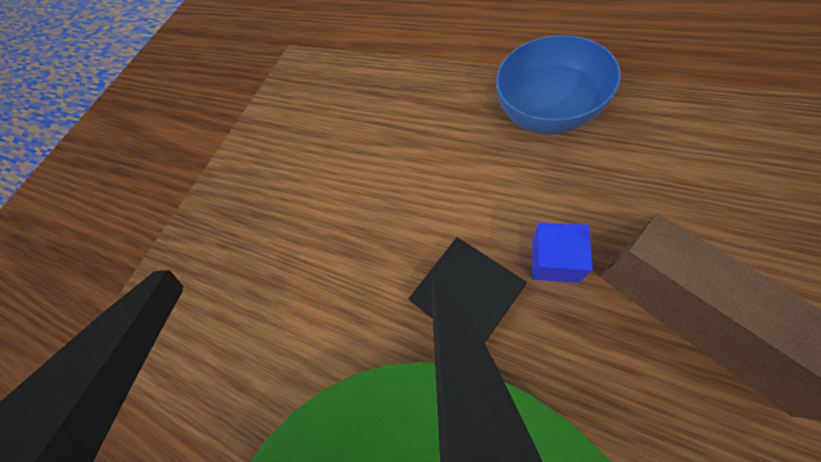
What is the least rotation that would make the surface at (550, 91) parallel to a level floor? approximately 0 deg
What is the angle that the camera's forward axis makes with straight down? approximately 27 deg
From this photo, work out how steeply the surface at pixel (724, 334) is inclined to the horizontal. approximately 90 deg
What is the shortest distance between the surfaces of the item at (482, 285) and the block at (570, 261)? approximately 0.6 cm
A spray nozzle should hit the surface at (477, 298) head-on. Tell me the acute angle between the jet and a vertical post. approximately 0 deg
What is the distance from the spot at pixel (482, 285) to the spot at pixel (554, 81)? approximately 19.7 cm
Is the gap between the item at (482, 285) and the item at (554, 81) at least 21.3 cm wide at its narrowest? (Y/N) N
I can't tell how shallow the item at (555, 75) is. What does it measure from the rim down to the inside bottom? approximately 2.3 cm
